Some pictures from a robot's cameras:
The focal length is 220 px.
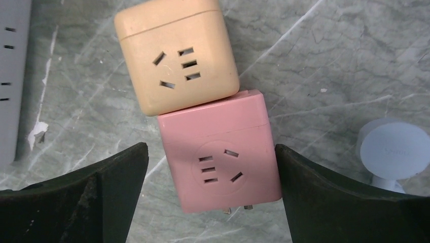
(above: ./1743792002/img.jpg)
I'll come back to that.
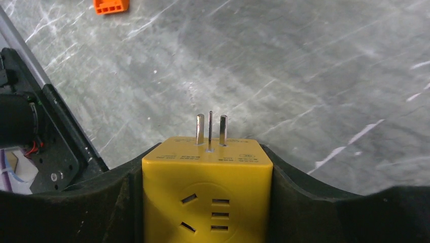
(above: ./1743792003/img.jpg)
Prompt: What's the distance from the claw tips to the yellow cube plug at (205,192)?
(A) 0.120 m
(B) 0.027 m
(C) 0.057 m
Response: (C) 0.057 m

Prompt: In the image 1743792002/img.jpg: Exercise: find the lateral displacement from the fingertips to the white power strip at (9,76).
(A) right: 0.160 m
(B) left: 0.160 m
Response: (B) left: 0.160 m

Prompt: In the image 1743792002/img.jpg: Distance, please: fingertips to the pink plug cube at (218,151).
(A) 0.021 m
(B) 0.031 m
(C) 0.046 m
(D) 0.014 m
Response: (B) 0.031 m

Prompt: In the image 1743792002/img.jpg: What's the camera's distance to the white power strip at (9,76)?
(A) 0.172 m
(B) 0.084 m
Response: (A) 0.172 m

